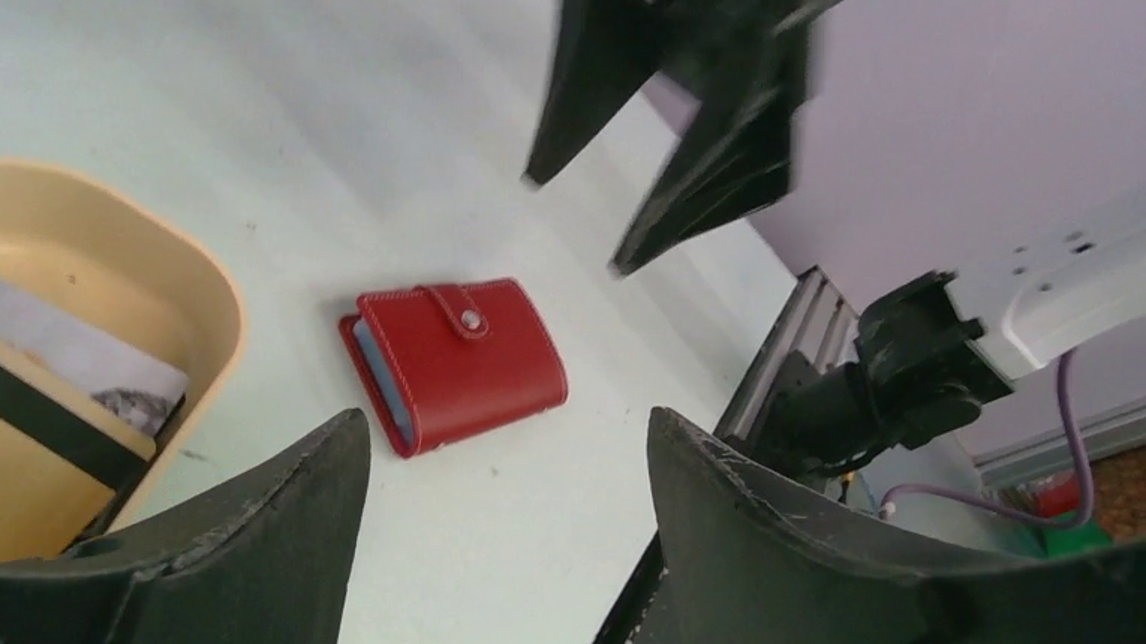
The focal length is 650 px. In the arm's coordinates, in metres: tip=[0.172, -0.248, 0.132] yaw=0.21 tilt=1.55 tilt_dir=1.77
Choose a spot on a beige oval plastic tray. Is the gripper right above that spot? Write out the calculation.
Beige oval plastic tray: pixel (18, 216)
Where the gripper would land: (301, 578)
Gap right in the image ≈ -0.127 m
Gap up in the image ≈ 0.090 m
Image right, in the arm's axes = (cos(yaw), sin(yaw)) = (cos(0.21), sin(0.21)) = (0.978, 0.208)
Image up, in the arm's axes = (-sin(yaw), cos(yaw)) = (-0.208, 0.978)
Move = gap right · image right + gap up · image up = -0.127 · (0.978, 0.208) + 0.090 · (-0.208, 0.978) = (-0.143, 0.062) m
New position = tip + move = (0.172, -0.248) + (-0.143, 0.062) = (0.029, -0.186) m
Length of the move = √((-0.143)² + 0.062²) = 0.156 m
Lined up (within 0.02 m)? 0.156 ≥ 0.02, so no
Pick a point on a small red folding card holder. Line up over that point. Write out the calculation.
Small red folding card holder: pixel (451, 351)
Where the gripper would land: (301, 578)
Gap right in the image ≈ 0.041 m
Gap up in the image ≈ 0.106 m
Image right, in the arm's axes = (cos(yaw), sin(yaw)) = (cos(0.21), sin(0.21)) = (0.978, 0.208)
Image up, in the arm's axes = (-sin(yaw), cos(yaw)) = (-0.208, 0.978)
Move = gap right · image right + gap up · image up = 0.041 · (0.978, 0.208) + 0.106 · (-0.208, 0.978) = (0.018, 0.112) m
New position = tip + move = (0.172, -0.248) + (0.018, 0.112) = (0.190, -0.136) m
Length of the move = √(0.018² + 0.112²) = 0.113 m
Lined up before moving (within 0.02 m)? 0.113 ≥ 0.02, so no
